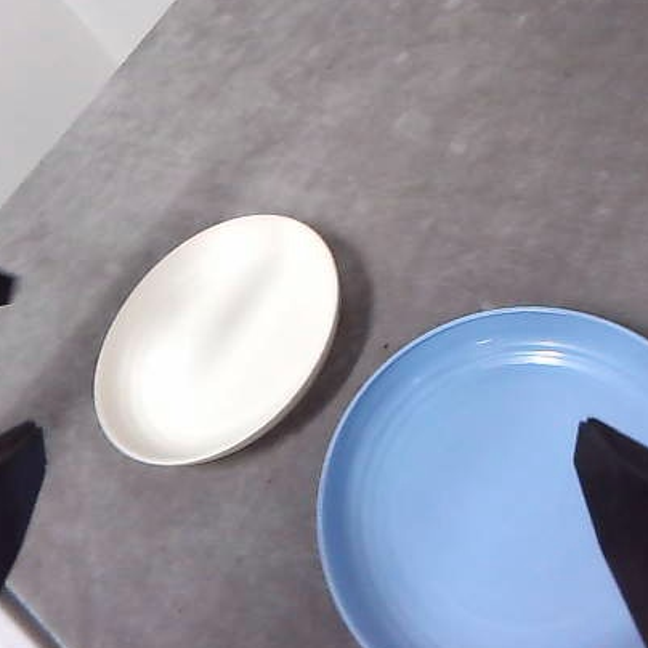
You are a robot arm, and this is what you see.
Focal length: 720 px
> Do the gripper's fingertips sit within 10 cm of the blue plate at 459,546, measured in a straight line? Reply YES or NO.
NO
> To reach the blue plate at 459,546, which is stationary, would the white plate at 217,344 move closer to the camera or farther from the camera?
Closer
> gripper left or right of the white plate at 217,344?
Right
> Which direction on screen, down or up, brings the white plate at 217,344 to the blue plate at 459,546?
Down
